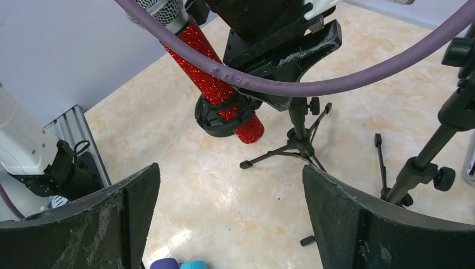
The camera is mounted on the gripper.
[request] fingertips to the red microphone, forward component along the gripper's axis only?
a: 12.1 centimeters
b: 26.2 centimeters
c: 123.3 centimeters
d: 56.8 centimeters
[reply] a
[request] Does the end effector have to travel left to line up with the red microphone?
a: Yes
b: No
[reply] a
